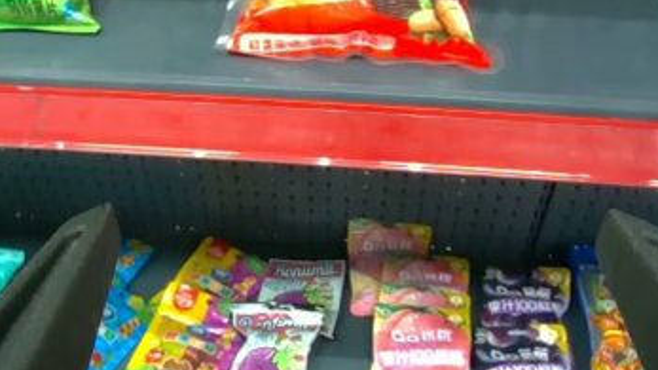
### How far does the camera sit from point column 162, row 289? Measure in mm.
Approximately 799 mm.

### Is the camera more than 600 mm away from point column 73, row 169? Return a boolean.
true

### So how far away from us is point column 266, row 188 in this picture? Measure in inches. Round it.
The depth is 33 in.

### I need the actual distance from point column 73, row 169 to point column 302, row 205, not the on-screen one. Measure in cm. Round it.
It comes to 32 cm.

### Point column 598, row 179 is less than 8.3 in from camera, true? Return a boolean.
false

